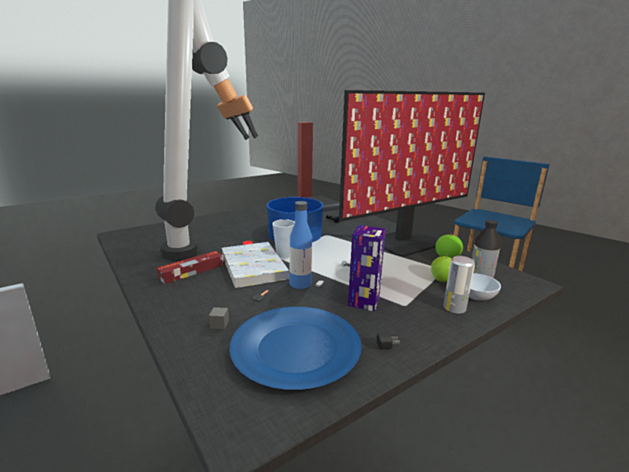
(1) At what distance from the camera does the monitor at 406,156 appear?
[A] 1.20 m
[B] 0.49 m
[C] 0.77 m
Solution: [A]
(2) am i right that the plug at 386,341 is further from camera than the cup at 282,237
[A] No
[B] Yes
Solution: [A]
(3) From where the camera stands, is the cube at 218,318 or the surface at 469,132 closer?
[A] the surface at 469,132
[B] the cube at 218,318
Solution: [B]
